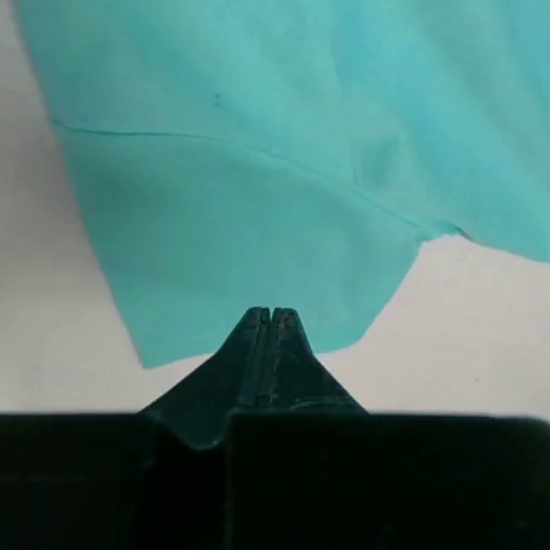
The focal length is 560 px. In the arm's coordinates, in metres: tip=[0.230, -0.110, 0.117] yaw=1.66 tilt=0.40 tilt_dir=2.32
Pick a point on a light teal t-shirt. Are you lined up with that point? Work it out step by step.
Light teal t-shirt: at (295, 93)
Going straight down, the gripper lands at: (203, 156)
Gap right in the picture ≈ 0.039 m
Gap up in the picture ≈ 0.022 m
Picture right, in the arm's axes = (cos(yaw), sin(yaw)) = (cos(1.66), sin(1.66)) = (-0.089, 0.996)
Picture up, in the arm's axes = (-sin(yaw), cos(yaw)) = (-0.996, -0.089)
Move = gap right × picture right + gap up × picture up = 0.039 × (-0.089, 0.996) + 0.022 × (-0.996, -0.089) = (-0.025, 0.037) m
Goal = tip + move = (0.230, -0.110) + (-0.025, 0.037) = (0.205, -0.073) m
Distance to move = √((-0.025)² + 0.037²) = 0.045 m
Lined up (within 0.02 m)? 0.045 ≥ 0.02, so no
